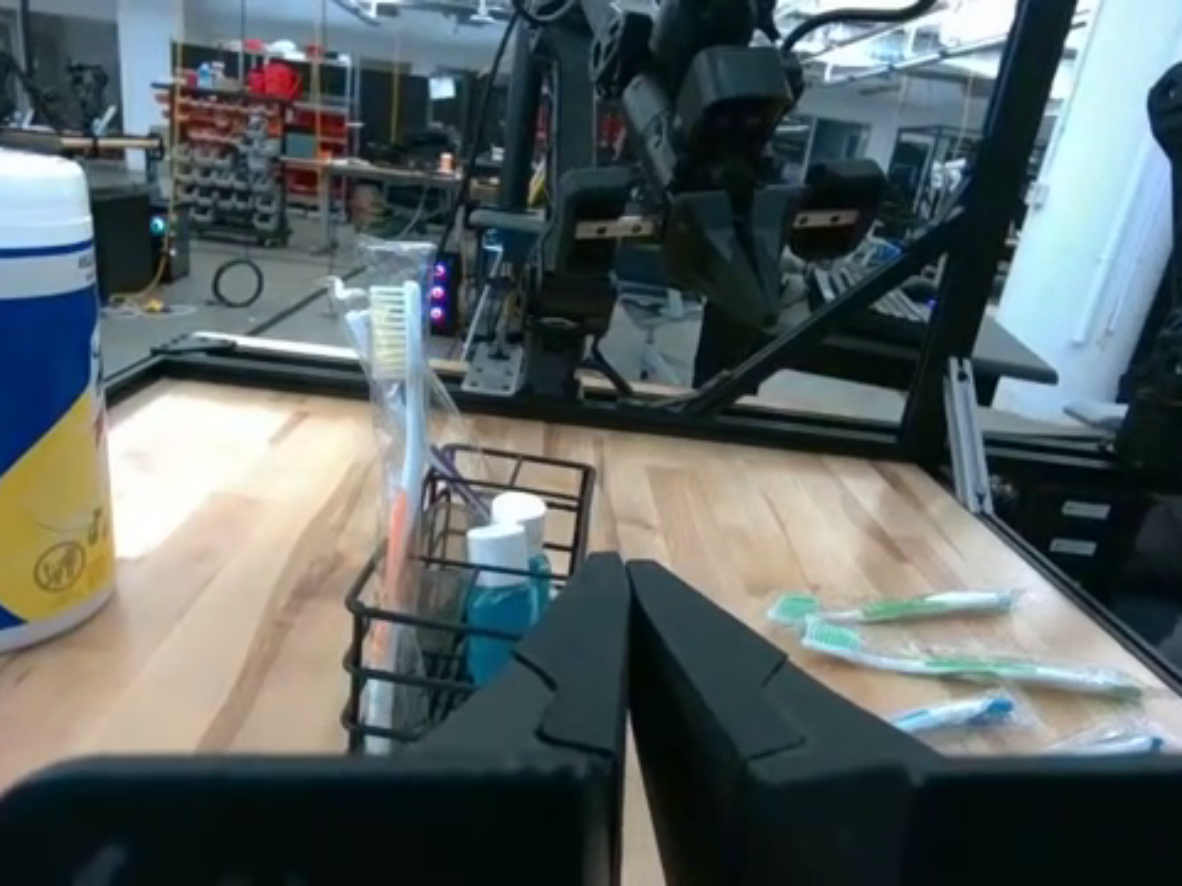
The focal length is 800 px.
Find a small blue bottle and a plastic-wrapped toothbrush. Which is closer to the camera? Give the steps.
Small blue bottle: pixel (503, 604), depth ≈ 31.5 cm
Plastic-wrapped toothbrush: pixel (826, 638), depth ≈ 46.3 cm
Comparison: 31.5 < 46.3
Closer to the camera: small blue bottle
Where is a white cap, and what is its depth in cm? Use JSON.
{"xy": [498, 542], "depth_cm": 32.0}
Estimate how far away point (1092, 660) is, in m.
0.477
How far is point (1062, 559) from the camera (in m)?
0.798
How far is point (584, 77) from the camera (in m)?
0.706
